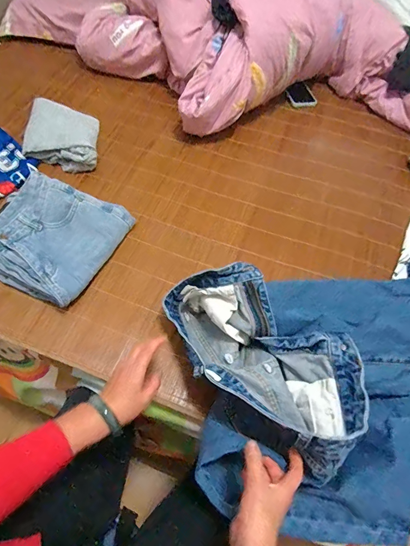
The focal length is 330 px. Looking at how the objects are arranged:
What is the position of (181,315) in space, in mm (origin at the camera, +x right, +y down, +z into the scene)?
(-46, 81, 624)

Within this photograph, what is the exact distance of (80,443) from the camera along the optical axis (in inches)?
16.15

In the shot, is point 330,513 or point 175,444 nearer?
point 330,513

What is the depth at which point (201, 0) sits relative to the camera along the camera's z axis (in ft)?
2.973

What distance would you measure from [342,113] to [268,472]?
102.9cm

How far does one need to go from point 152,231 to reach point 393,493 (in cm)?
62.7

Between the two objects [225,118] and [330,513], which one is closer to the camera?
[330,513]

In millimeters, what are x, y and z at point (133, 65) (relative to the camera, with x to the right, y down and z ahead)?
(-214, -602, 1005)

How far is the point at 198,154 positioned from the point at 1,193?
1.608 ft

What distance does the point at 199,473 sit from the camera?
0.483m

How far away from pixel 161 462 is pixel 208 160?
0.762 meters

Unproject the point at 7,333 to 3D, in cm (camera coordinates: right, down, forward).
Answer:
(-37.8, 11.5, 60.2)

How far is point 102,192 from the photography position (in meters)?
0.799

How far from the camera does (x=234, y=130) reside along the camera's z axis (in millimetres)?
969

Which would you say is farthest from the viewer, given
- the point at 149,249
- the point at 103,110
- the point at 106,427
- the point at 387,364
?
the point at 103,110

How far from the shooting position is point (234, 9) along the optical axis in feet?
2.753

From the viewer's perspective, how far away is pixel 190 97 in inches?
34.03

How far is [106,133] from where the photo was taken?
925 millimetres

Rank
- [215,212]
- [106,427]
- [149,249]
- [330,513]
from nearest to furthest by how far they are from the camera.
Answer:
[106,427], [330,513], [149,249], [215,212]

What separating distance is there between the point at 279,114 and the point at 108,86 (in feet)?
1.722

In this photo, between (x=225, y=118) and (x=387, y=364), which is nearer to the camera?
(x=387, y=364)

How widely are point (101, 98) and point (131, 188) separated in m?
0.411

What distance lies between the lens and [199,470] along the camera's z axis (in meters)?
0.485
